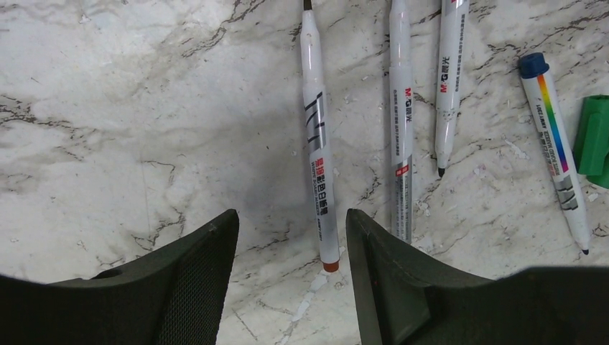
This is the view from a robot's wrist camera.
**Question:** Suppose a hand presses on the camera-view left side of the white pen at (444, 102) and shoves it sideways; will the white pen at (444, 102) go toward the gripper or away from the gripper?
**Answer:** away from the gripper

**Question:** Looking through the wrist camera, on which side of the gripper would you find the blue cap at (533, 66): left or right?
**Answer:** right

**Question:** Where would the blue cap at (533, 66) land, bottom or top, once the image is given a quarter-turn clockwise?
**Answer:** bottom

